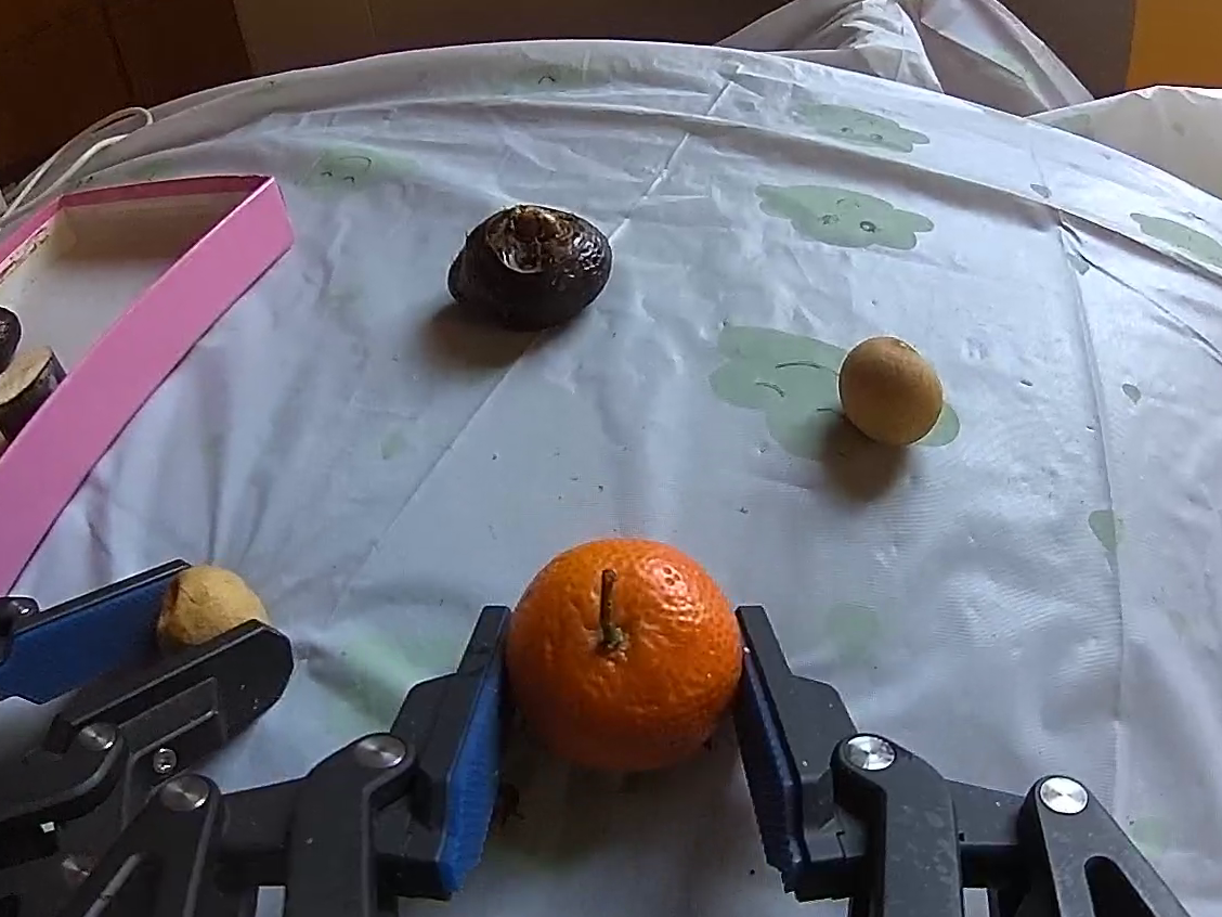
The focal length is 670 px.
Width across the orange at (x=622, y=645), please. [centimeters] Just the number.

3.6

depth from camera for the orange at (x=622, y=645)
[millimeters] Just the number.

92

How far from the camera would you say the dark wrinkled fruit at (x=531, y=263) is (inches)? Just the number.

7.2

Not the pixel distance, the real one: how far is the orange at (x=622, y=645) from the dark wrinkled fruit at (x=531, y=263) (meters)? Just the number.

0.124

